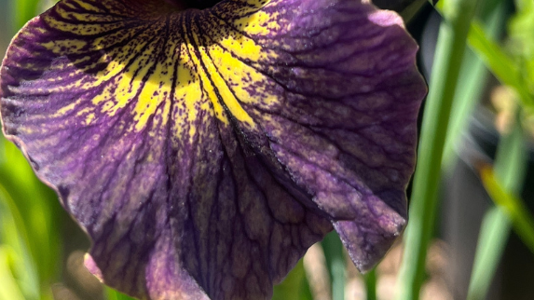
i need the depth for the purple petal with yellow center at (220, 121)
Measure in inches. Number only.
9.3
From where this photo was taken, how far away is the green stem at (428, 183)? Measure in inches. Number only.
11.9
